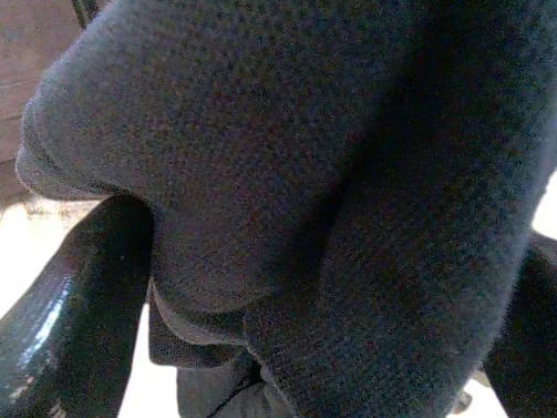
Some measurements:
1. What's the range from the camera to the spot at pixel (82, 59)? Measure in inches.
Depth: 2.4 in.
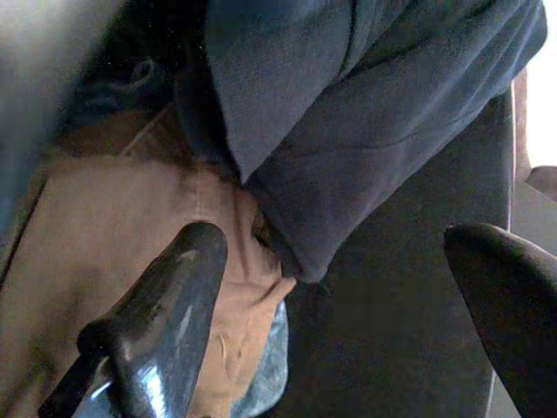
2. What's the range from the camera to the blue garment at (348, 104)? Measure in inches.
Depth: 5.2 in.
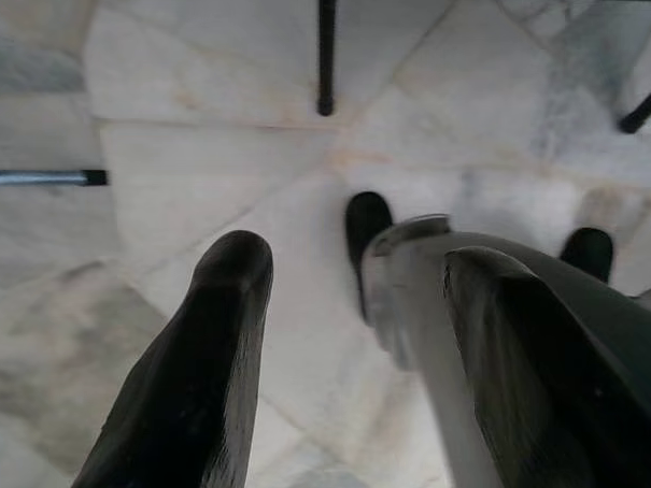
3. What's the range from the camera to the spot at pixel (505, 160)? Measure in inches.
Depth: 24.0 in.
